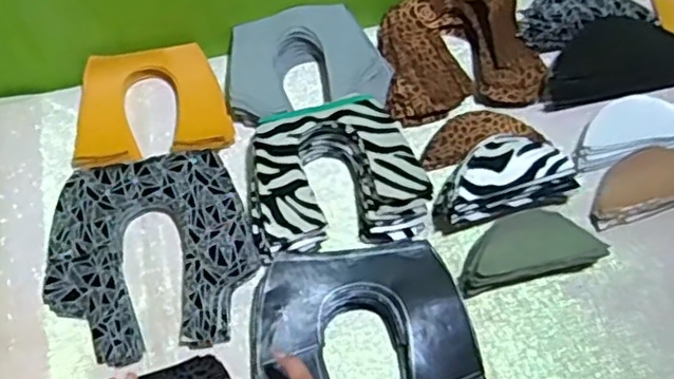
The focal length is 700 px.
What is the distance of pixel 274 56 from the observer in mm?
723

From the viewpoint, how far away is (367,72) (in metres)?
0.708

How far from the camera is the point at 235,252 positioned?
0.635 meters

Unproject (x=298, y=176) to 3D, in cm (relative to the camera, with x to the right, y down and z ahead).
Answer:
(-3.7, -1.2, 65.1)

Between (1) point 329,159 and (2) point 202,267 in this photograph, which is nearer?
(2) point 202,267

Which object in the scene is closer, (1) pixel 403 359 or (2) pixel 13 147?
(1) pixel 403 359

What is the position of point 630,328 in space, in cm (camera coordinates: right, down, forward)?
(25.6, 12.3, 63.5)

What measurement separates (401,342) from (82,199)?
1.079 ft

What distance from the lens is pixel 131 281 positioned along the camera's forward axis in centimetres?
65.8

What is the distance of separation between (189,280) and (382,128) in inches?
9.12

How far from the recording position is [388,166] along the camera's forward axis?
0.648 meters

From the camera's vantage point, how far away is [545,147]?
2.080 feet

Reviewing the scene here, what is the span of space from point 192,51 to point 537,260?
40.1 centimetres

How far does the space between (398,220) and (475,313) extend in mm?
108

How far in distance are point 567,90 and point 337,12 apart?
249 millimetres

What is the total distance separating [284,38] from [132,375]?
1.223 feet

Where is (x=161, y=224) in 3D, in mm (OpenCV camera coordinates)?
(-175, 35, 680)

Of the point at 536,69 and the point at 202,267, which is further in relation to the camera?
the point at 536,69

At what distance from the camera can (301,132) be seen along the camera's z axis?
67.6 centimetres

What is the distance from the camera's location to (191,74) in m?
0.724

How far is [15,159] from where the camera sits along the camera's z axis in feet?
2.288
